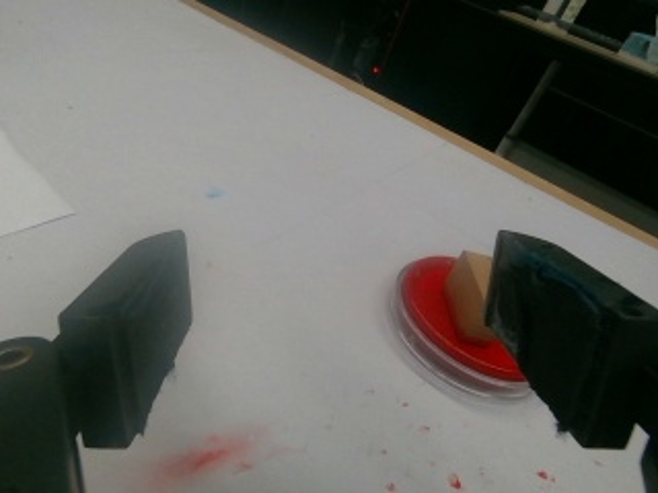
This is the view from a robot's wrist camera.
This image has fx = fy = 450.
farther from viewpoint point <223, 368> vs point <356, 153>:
point <356, 153>
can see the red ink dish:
Y
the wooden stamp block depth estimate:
19.4 cm
